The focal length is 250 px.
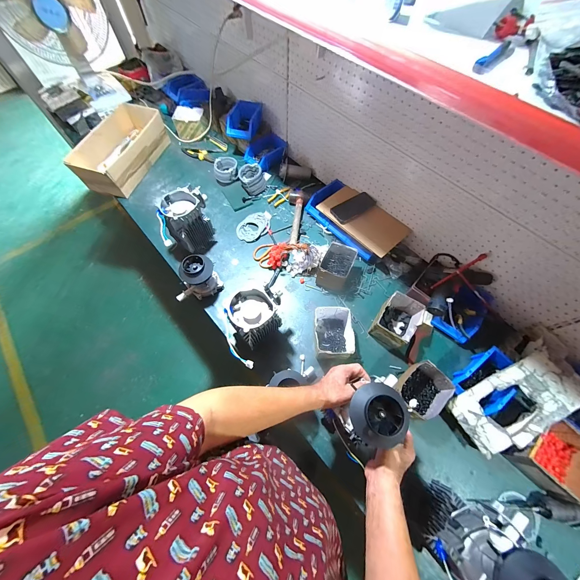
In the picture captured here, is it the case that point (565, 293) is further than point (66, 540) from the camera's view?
Yes

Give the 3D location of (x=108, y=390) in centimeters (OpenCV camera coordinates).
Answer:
(-103.3, 57.4, 141.0)

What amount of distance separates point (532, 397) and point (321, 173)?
105.0cm

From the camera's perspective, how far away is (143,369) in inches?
56.61

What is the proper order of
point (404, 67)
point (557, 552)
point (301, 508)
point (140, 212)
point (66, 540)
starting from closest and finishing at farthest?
point (66, 540) → point (301, 508) → point (404, 67) → point (557, 552) → point (140, 212)

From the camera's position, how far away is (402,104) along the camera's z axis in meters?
0.690

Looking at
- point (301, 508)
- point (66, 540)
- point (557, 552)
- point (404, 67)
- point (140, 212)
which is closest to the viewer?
point (66, 540)

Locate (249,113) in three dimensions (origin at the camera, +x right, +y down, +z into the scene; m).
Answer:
(-0.188, -0.814, 1.139)

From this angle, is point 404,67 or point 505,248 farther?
point 505,248

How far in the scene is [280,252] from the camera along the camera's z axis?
2.906 ft

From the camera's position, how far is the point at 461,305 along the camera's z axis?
819 mm

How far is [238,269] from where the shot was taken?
0.952 metres

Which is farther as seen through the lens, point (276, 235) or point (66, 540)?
point (276, 235)

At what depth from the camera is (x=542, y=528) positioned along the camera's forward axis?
625 mm

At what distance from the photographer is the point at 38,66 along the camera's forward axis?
167.3 centimetres

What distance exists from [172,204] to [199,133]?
25.66 inches

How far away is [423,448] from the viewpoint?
69.3 centimetres

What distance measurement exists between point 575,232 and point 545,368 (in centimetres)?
35.4

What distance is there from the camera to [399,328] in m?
0.844

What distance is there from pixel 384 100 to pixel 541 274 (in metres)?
0.662

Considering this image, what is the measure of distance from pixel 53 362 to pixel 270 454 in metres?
1.751

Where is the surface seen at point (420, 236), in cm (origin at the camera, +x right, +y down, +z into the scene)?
(47.6, -19.5, 90.0)

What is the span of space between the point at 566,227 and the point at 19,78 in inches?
114.69
